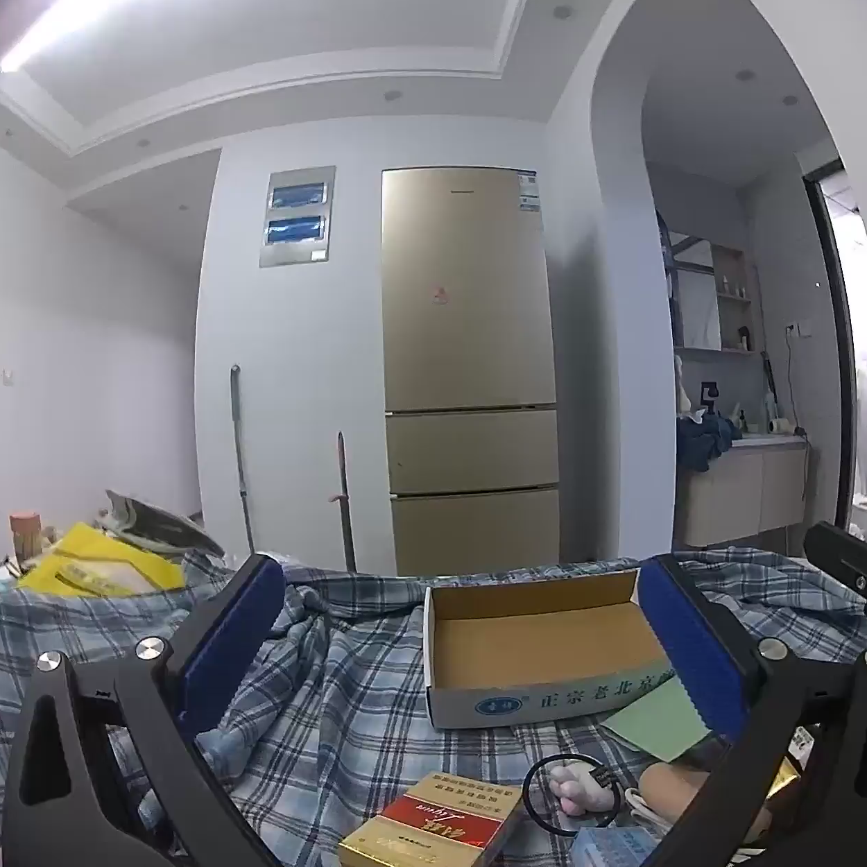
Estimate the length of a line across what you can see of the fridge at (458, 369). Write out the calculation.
Physical size ≈ 51.0 cm
Opposite edges: (385, 373), (553, 365)
Size in the image = √((553 - 385)² + (373 - 365)²) = 168 px
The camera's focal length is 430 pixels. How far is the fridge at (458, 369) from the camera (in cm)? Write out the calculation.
Depth = focal length · physical size / size in the image = 430 · 51.0 / 168 = 130.5 cm
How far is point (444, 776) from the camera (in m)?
0.181
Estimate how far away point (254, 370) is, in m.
1.673
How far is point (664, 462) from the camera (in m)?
1.412
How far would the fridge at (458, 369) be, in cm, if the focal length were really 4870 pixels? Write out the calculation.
Depth = focal length · physical size / size in the image = 4870 · 51.0 / 168 = 1478.4 cm
